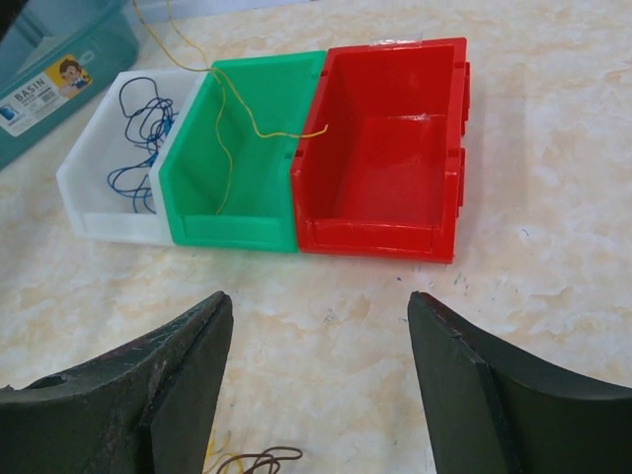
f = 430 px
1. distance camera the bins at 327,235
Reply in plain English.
Its depth is about 33.0 centimeters.
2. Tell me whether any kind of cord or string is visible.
Yes, there are cords in view.
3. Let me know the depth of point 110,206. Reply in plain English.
44.5 centimeters or so.
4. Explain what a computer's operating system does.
An operating system manages a computer's hardware and lets other programs run on it.
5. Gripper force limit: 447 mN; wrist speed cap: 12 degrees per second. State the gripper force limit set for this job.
The gripper force limit is 447 mN.
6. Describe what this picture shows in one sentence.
A gripper's two dark fingers point toward white, green and red open bins on a table, with dark cord in the white bin and a thin yellow cord hanging over the green and red ones.
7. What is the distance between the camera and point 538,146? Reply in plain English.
Estimated at 35.8 centimeters.
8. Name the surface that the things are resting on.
A light, speckled tabletop
